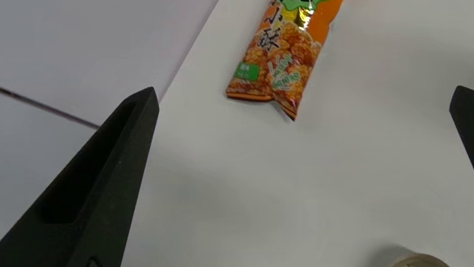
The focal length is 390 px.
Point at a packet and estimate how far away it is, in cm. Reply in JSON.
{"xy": [278, 61], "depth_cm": 42.1}
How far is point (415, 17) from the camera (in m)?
0.43
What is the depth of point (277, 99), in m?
0.43
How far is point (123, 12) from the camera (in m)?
0.44
